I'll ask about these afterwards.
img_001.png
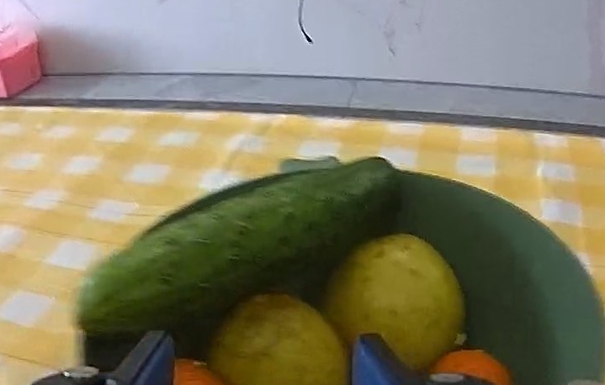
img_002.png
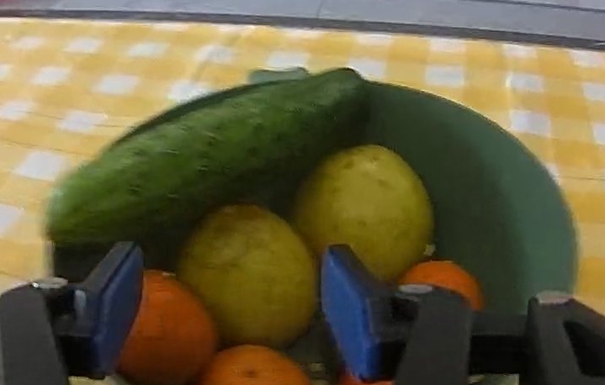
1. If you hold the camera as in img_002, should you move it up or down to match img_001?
up
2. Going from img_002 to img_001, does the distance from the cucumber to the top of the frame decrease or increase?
increase
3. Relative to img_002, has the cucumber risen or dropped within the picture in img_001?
dropped
